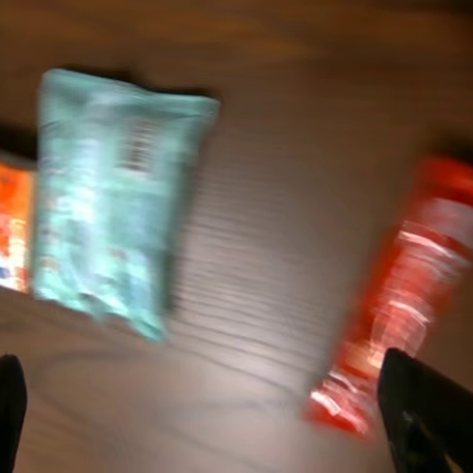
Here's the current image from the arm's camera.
Width-wise, the blue-green packet near column 121, row 133 comes in at 8 centimetres.
The estimate for the length of the blue-green packet near column 121, row 133 is 13 centimetres.
The z-distance from the camera to the red packet near column 459, row 199 is 18 centimetres.
